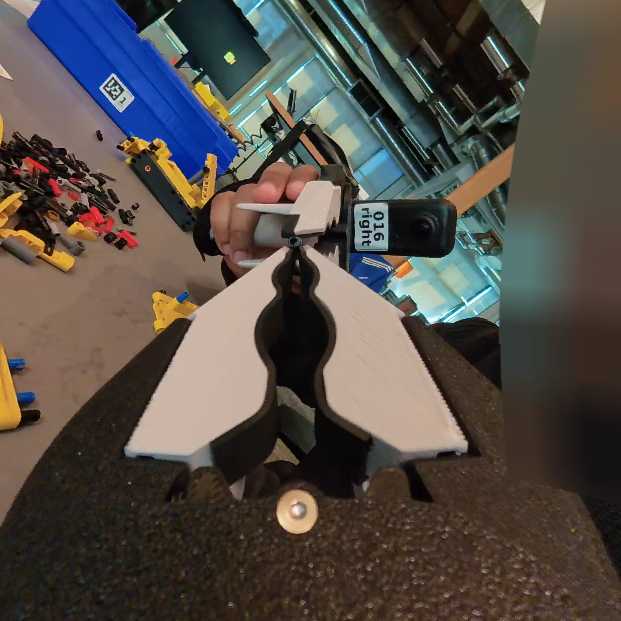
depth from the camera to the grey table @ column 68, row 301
Its depth is about 0.202 m.
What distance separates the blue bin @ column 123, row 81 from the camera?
Somewhere near 0.459 m.
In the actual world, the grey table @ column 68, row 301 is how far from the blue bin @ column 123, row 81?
Straight line: 0.421 m.
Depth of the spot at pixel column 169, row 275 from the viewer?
I'd estimate 0.331 m.
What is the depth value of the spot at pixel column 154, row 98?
It's 0.468 m away.
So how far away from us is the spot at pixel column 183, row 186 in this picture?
Roughly 0.430 m.
